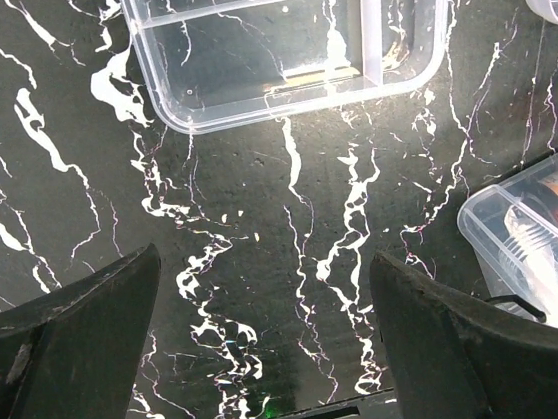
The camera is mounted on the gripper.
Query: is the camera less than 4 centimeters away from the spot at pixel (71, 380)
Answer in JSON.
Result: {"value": false}
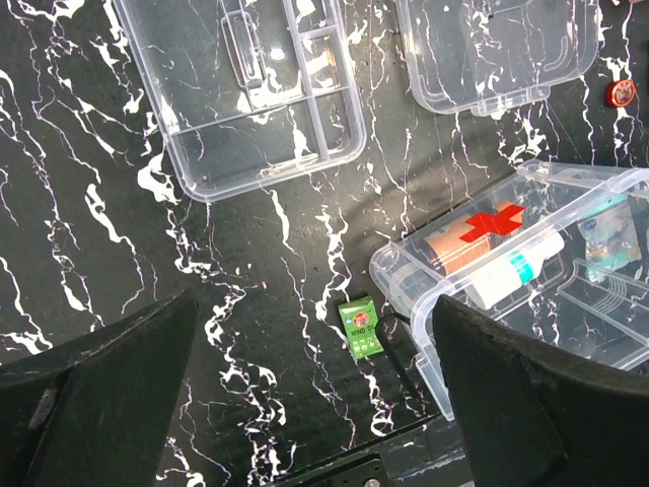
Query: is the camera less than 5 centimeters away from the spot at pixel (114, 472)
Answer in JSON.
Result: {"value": false}
